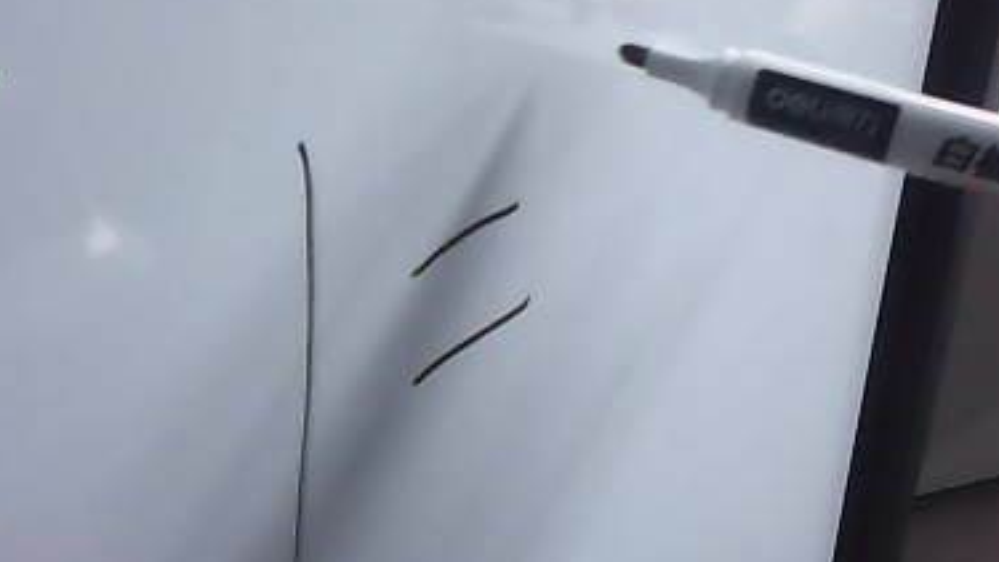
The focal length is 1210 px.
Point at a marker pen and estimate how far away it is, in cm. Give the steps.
Location: (944, 142)
Endpoints: (955, 186), (974, 111)
Span in the image = √((974 - 955)² + (186 - 111)²) = 77 px
Physical span ≈ 1.4 cm
Distance = focal length × physical span / span in the image = 1210 × 1.4 / 77 = 22.0 cm
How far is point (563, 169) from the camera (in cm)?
28.4
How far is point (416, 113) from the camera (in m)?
0.241
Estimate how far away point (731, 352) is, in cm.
38.8
